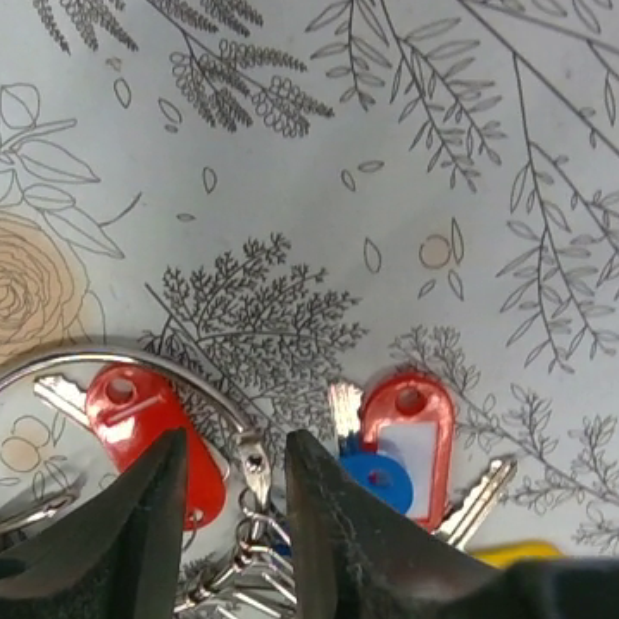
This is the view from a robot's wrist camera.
Sideways direction to move the gripper away from the red-headed key near (x=135, y=421)?
Right

Are the fingers to the right of the red tag near (x=407, y=435)?
Nope

